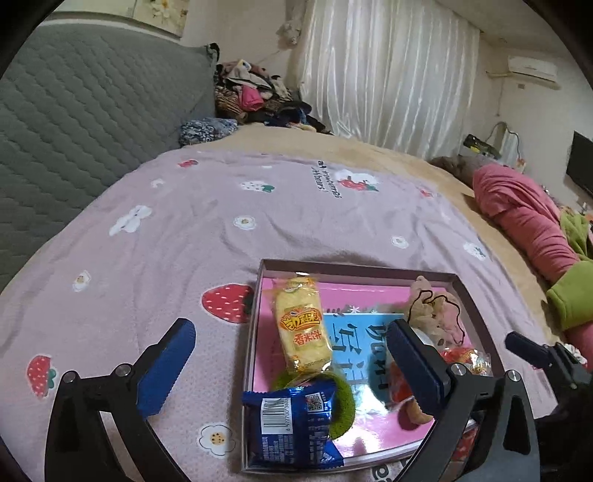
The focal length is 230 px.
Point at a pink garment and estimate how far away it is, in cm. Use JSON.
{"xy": [250, 99], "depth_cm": 122.4}
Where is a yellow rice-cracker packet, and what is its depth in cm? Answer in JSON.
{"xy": [297, 303], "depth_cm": 20.1}
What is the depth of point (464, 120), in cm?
194.2
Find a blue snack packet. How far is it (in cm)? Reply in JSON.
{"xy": [289, 421], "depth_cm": 12.9}
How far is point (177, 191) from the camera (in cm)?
42.0
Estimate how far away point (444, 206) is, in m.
0.59
